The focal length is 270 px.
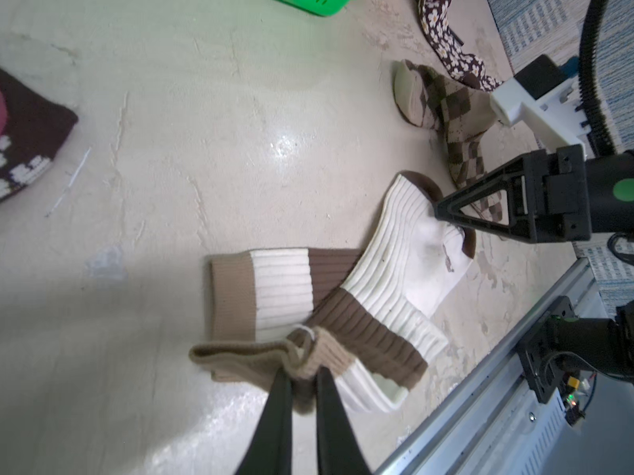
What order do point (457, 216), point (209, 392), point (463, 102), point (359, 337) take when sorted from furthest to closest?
point (463, 102) → point (457, 216) → point (359, 337) → point (209, 392)

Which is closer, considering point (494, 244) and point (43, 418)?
point (43, 418)

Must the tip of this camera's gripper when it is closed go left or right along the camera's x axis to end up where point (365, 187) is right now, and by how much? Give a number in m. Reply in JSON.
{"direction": "right", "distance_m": 0.045}

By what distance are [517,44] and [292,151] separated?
69.5cm

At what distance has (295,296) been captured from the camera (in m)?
0.18

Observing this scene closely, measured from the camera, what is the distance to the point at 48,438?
110 mm

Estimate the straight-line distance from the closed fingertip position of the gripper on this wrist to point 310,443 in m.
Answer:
0.10

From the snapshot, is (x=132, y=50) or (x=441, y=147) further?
(x=441, y=147)

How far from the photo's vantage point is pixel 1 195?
10.8 centimetres

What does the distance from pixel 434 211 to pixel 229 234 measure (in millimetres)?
208

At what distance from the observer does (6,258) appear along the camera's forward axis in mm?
113

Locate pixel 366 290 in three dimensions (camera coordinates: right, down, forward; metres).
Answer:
(0.038, 0.038, 0.210)

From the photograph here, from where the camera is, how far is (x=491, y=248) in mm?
347

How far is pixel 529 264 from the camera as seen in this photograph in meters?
0.40

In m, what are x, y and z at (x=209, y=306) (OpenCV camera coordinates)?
(-0.062, 0.037, 0.153)

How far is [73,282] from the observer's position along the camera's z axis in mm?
123

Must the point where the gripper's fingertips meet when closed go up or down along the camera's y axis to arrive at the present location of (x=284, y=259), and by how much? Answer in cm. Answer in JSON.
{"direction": "up", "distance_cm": 3.4}

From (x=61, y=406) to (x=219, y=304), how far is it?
0.07 meters

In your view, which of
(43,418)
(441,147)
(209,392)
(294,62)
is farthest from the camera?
(441,147)

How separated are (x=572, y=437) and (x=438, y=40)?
0.53 metres

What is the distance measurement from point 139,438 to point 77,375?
0.129ft

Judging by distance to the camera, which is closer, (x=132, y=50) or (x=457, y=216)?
(x=132, y=50)

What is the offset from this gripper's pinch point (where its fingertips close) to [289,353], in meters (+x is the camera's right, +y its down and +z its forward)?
(-0.009, -0.009, 0.001)

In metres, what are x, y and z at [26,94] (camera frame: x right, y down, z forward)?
(-0.137, -0.063, 0.121)

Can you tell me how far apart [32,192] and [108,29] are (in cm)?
10.1

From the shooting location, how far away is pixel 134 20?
16.0 cm

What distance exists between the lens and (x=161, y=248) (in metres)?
0.14
